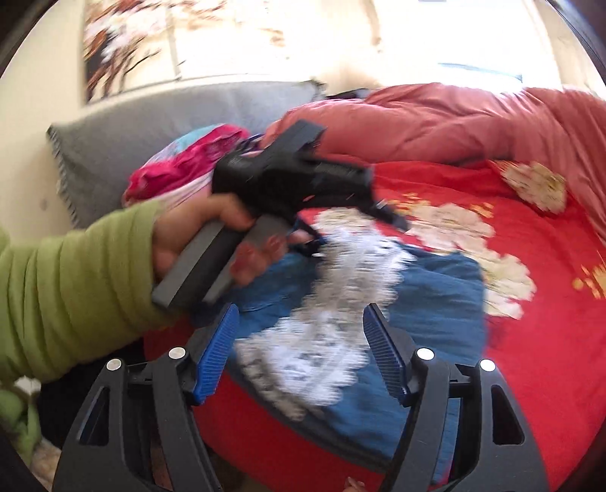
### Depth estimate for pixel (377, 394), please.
12.2 cm from the camera.

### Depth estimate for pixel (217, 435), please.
12.8 cm from the camera.

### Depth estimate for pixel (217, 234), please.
16.9 cm from the camera.

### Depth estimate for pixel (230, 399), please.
14.9 cm from the camera.

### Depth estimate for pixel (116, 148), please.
72.4 cm from the camera.

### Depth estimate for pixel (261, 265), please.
18.2 cm from the camera.

